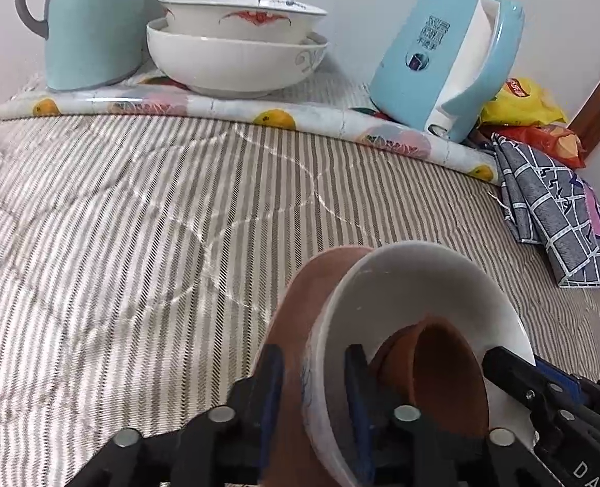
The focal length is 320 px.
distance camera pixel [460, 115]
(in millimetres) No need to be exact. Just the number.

309

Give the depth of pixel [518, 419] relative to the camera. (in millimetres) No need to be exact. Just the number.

106

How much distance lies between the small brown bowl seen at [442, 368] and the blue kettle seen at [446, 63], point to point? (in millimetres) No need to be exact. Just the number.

309

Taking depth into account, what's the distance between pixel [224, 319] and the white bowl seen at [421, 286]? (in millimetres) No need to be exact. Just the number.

108

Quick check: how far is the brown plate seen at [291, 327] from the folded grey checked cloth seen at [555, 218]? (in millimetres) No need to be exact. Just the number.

312

